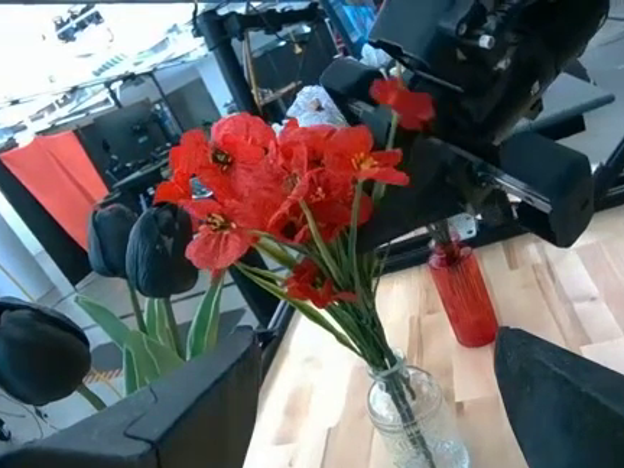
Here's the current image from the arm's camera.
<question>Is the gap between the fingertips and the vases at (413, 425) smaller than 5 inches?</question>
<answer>no</answer>
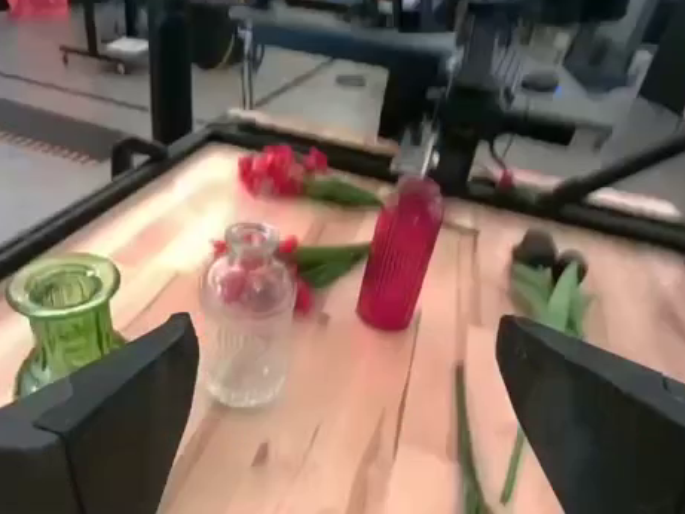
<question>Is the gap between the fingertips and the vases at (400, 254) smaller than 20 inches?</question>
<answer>yes</answer>
